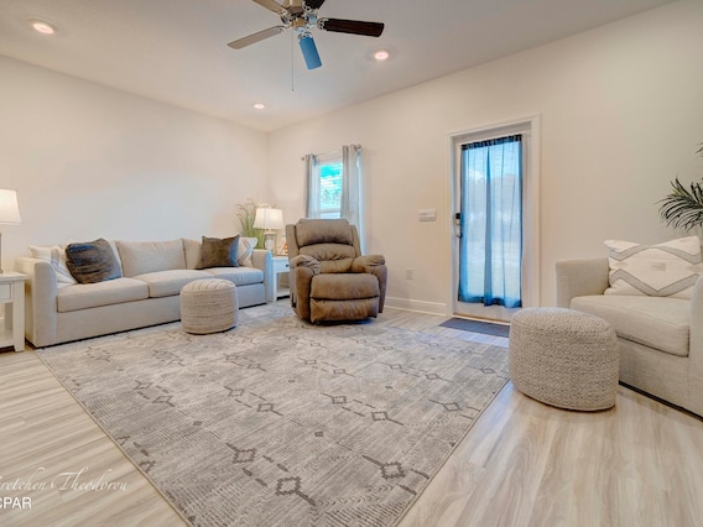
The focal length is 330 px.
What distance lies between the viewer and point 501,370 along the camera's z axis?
218cm

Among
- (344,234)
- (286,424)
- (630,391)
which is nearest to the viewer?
(286,424)

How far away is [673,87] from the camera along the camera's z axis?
255 centimetres

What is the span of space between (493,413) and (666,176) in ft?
7.85

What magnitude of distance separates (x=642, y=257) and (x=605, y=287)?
0.29 metres

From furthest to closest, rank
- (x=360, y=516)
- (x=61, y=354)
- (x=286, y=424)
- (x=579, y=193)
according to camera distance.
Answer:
(x=579, y=193) > (x=61, y=354) > (x=286, y=424) > (x=360, y=516)

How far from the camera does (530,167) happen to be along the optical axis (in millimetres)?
3196

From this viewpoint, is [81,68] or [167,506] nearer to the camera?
[167,506]

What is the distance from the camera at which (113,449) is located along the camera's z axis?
1.33 m

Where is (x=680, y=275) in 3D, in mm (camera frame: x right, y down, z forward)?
(2060, 73, 2135)

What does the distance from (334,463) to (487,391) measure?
1.04m

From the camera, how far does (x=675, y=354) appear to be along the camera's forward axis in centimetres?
170

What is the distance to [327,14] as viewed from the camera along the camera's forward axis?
2.56 m

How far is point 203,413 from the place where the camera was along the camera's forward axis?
161cm

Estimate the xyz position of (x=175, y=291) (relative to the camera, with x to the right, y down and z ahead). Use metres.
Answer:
(-1.84, 0.29, 3.32)

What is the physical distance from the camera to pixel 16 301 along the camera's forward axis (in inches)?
96.9

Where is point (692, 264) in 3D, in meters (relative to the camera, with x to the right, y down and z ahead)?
(2.15, 0.00, 2.15)

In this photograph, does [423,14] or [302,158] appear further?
[302,158]

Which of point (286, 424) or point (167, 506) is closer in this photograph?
point (167, 506)

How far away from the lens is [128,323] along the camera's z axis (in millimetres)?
2990

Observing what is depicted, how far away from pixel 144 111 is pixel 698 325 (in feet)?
17.3

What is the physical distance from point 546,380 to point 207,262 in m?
3.60

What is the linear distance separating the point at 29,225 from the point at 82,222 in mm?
439
